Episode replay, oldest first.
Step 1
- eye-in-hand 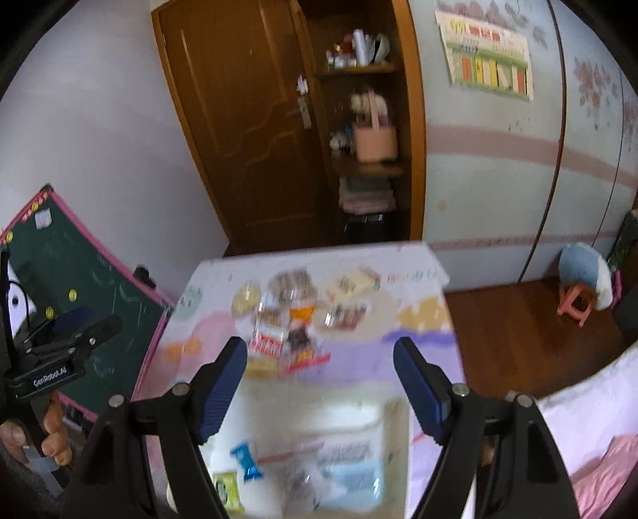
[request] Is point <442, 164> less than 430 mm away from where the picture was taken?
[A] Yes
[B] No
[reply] [B]
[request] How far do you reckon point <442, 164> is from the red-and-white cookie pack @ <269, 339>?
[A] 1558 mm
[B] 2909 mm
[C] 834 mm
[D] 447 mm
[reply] [C]
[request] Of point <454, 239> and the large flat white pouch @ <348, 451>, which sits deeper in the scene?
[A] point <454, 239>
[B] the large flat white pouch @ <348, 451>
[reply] [A]
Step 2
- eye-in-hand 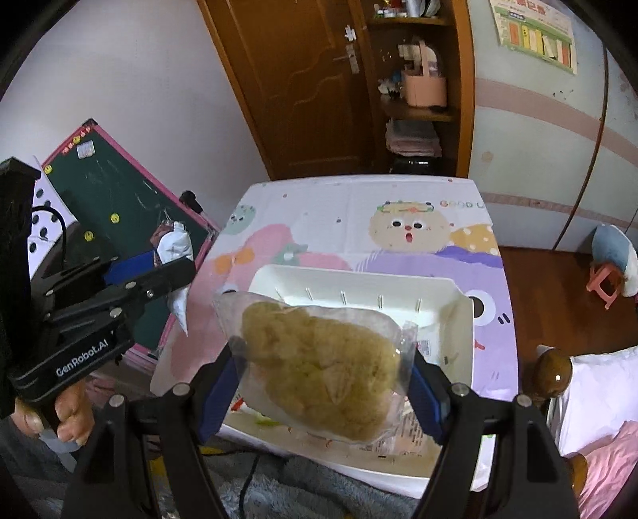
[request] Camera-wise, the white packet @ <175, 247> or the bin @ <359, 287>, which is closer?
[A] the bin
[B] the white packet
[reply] [B]
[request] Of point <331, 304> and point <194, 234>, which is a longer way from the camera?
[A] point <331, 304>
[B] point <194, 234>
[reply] [B]
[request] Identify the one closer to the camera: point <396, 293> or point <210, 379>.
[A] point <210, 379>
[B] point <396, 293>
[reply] [A]
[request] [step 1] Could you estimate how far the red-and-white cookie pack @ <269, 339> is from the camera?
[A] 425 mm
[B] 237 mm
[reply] [A]
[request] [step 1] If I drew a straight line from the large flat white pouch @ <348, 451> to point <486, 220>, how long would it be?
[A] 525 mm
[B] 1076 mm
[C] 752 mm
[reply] [B]
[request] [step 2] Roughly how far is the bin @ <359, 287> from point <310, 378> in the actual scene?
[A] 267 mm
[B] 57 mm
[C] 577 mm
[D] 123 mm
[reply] [A]
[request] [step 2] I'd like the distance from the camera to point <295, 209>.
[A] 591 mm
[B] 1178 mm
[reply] [A]
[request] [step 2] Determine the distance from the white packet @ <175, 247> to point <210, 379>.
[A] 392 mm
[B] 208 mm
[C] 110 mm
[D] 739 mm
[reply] [C]
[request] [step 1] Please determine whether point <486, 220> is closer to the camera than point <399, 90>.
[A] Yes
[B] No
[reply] [B]
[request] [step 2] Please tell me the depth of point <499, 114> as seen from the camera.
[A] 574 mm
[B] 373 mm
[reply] [A]
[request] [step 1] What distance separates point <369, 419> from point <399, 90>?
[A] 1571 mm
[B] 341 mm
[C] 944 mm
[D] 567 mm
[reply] [C]
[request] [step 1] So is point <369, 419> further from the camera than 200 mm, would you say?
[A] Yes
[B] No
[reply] [A]
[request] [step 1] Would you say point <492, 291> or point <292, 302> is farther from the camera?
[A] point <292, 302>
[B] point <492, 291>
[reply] [B]
